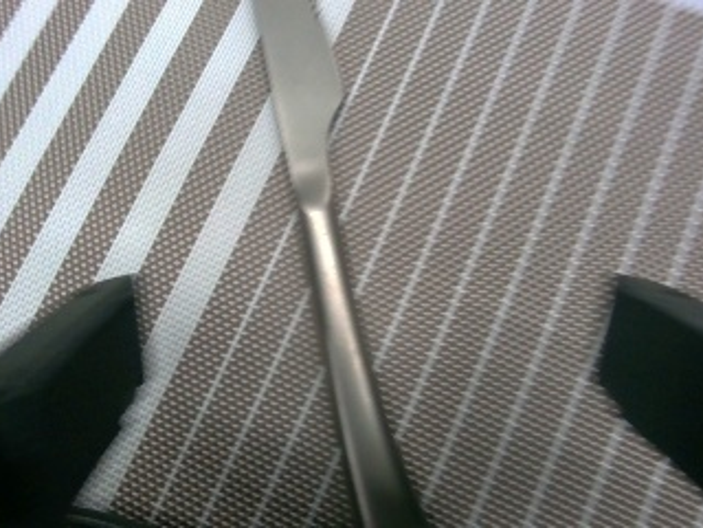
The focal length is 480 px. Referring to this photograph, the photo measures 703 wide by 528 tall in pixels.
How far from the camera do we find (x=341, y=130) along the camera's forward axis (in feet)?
0.465

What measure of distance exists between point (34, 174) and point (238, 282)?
0.072 metres

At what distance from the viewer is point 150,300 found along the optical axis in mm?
133

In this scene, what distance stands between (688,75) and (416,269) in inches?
3.94

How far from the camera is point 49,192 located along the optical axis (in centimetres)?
13.8

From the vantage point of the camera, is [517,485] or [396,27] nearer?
[517,485]

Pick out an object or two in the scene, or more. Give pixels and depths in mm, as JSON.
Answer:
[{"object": "knife", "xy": [326, 254], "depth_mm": 133}]

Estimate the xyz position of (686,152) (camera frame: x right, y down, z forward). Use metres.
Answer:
(0.096, -0.032, 0.142)

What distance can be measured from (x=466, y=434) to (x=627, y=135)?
97 mm

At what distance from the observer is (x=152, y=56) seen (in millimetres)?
145

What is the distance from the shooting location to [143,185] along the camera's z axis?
0.455 ft

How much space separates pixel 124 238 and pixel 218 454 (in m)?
0.067

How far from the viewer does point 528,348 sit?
0.132 meters

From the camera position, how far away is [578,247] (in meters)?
0.137

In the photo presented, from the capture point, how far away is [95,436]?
2.78 inches

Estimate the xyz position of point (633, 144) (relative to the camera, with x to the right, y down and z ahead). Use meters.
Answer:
(0.082, -0.035, 0.142)
